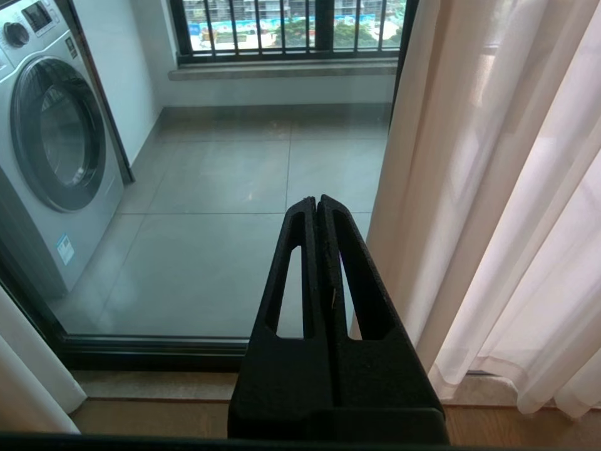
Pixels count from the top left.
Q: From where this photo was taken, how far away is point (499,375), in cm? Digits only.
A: 92.1
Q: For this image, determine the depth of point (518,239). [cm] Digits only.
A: 65.7
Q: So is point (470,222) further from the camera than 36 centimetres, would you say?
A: yes
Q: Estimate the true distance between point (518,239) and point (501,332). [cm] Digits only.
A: 29.0
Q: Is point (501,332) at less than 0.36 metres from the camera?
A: no
